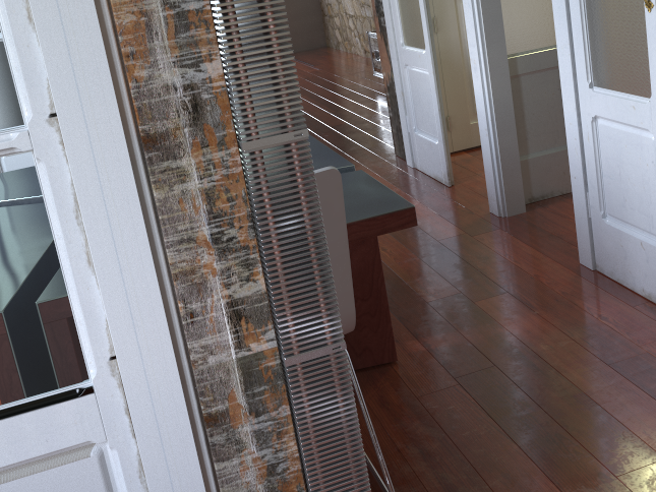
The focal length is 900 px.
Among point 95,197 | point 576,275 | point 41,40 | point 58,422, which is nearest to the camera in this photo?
point 41,40

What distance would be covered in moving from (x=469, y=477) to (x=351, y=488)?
74 cm

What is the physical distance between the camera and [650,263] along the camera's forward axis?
10.0 feet

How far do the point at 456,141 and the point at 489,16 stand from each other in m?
1.54

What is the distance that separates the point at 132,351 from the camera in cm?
158

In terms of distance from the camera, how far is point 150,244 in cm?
155

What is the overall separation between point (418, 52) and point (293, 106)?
3316mm

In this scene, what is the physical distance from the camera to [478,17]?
12.7ft

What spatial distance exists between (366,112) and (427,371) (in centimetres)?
429

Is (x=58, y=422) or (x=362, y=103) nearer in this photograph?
(x=58, y=422)

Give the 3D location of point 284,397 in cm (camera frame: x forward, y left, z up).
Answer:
(167, 8, -27)

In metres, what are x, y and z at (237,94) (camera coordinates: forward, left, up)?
(1.46, 0.15, 0.25)

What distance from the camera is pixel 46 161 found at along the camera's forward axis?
4.79 ft

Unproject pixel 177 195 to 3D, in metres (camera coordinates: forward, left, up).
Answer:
(1.51, 0.25, 0.08)

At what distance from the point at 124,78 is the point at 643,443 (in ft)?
5.48

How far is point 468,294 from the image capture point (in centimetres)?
345

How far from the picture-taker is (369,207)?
2.48 metres

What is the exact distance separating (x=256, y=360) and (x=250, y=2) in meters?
0.62

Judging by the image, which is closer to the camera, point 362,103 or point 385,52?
point 385,52

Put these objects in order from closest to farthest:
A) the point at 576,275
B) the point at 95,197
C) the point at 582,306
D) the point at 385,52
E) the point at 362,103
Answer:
the point at 95,197 → the point at 582,306 → the point at 576,275 → the point at 385,52 → the point at 362,103

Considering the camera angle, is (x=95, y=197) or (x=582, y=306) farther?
(x=582, y=306)

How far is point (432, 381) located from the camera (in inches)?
113

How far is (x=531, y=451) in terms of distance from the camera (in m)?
2.44
